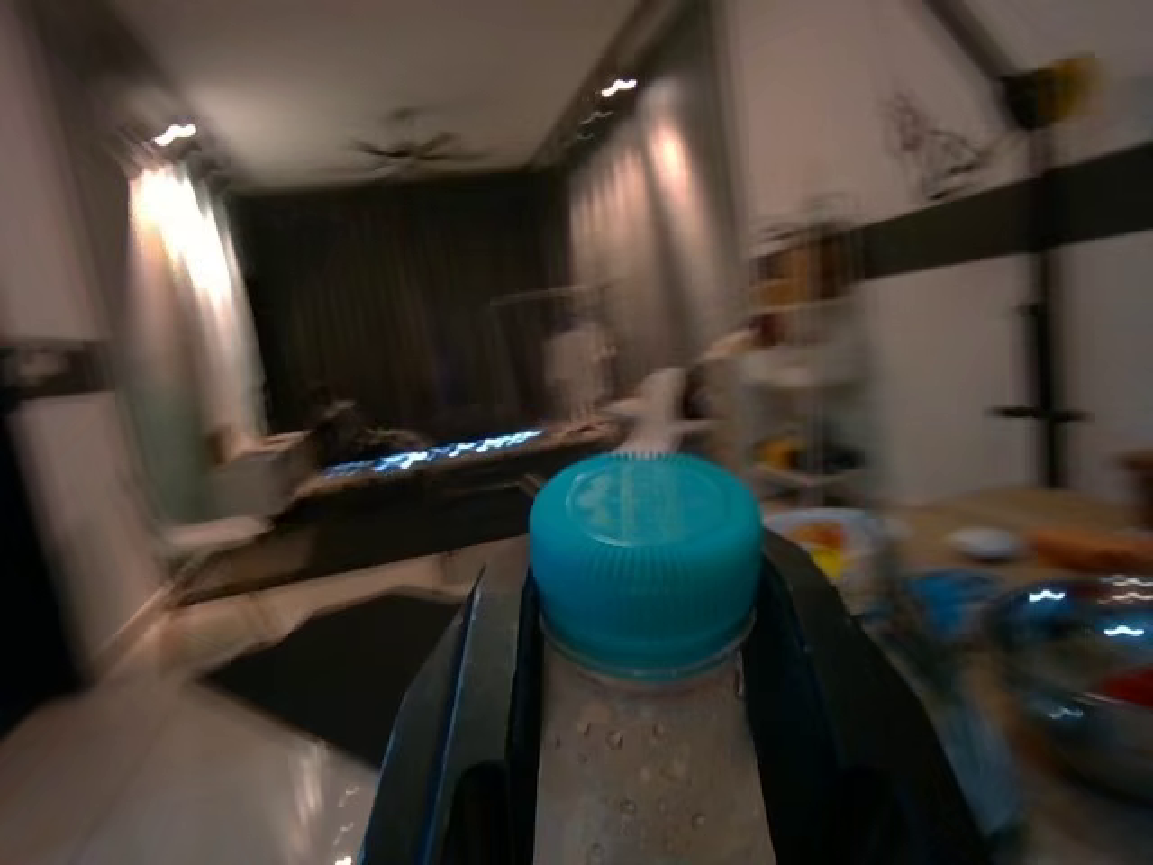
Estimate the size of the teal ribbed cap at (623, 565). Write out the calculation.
Real span ≈ 2.5 cm
Endpoints: (532, 565), (759, 565)
Span in the image = 759 - 532 = 227 px
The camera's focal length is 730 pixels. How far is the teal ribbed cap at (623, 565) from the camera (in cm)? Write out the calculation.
Distance = focal length · real span / span in the image = 730 · 2.5 / 227 = 8.0 cm
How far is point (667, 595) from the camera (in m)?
0.076
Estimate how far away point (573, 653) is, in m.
0.081
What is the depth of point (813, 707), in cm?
7.2
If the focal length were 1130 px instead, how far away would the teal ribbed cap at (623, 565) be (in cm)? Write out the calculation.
Distance = focal length · real span / span in the image = 1130 · 2.5 / 227 = 12.4 cm
